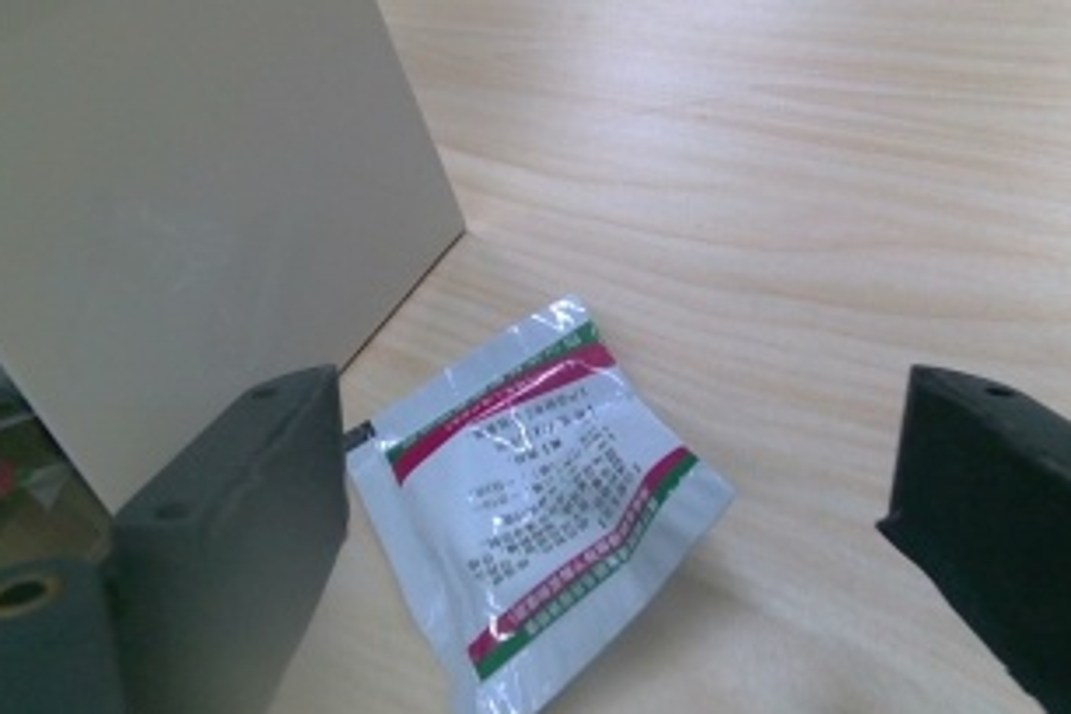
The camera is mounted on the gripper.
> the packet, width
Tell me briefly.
Looks like 7.0 centimetres.
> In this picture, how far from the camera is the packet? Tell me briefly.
It's roughly 17.0 centimetres from the lens.
